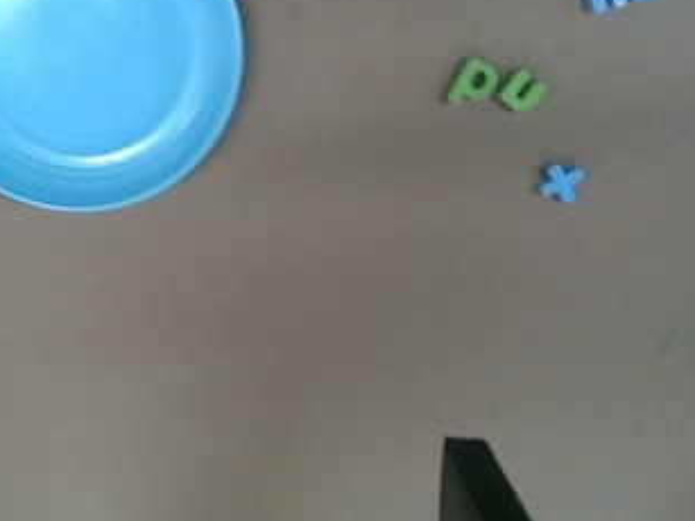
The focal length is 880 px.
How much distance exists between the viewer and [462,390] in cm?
66.3

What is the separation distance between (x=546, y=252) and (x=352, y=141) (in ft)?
0.533

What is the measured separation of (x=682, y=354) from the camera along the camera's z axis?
0.686 metres

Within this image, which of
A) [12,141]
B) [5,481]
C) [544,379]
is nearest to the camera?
[12,141]

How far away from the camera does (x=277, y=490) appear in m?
0.666

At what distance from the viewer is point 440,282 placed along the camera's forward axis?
0.628m

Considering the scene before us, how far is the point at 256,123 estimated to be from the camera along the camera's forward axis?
56.1 centimetres

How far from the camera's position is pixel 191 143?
53.8 cm

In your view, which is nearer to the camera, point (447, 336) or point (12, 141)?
point (12, 141)

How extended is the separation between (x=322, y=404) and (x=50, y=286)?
0.689 ft

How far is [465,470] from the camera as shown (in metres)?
0.145

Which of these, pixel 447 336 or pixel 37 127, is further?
pixel 447 336

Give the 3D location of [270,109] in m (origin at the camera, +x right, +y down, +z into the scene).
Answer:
(-0.050, -0.097, 0.559)

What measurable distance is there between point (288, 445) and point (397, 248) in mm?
166

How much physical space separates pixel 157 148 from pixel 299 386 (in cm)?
20.3

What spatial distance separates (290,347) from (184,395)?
0.270 feet

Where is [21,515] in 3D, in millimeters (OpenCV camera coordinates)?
(-237, 185, 635)

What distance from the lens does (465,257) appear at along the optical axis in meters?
0.625

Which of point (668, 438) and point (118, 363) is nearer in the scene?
point (118, 363)

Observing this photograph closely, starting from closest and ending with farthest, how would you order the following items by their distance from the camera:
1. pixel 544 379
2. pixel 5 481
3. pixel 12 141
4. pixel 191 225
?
pixel 12 141 < pixel 191 225 < pixel 5 481 < pixel 544 379

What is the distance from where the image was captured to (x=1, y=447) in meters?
0.612

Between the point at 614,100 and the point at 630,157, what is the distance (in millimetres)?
43

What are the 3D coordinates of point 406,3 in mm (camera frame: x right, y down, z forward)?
(37, -163, 551)
